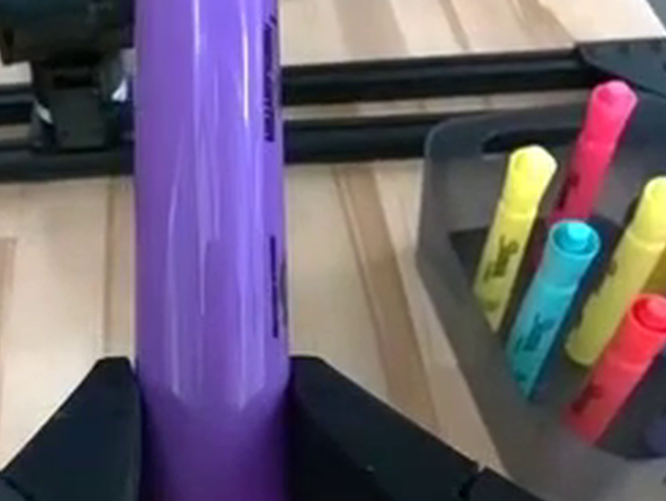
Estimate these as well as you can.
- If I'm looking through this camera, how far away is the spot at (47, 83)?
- Around 19.0 inches.
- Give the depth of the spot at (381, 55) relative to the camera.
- 25.0 inches.
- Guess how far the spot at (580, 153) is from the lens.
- 17.8 inches from the camera.
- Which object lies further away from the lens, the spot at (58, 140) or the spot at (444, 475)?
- The spot at (58, 140) is more distant.
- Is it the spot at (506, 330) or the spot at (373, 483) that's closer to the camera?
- The closer one is the spot at (373, 483).
